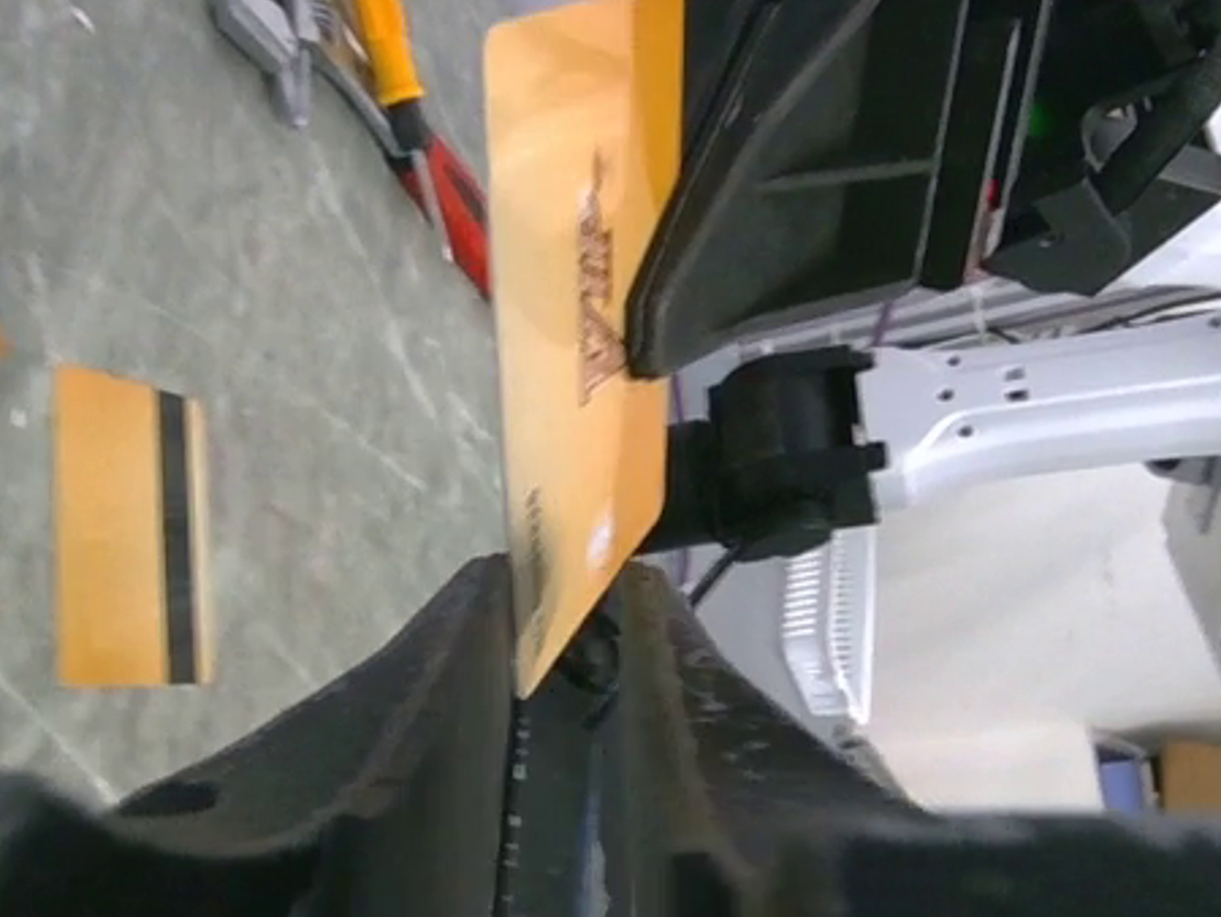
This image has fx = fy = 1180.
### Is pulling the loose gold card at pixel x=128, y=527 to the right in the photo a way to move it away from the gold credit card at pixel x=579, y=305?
no

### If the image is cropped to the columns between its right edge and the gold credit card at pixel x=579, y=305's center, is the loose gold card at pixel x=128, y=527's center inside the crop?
no

